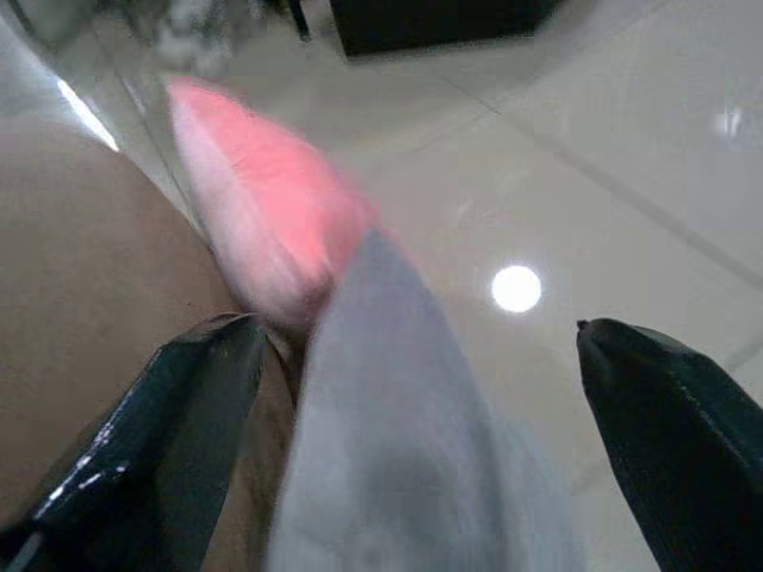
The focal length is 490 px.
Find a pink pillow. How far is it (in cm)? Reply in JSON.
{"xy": [268, 209], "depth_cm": 31.9}
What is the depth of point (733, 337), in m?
0.541
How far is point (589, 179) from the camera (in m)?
0.699
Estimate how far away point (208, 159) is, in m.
0.366
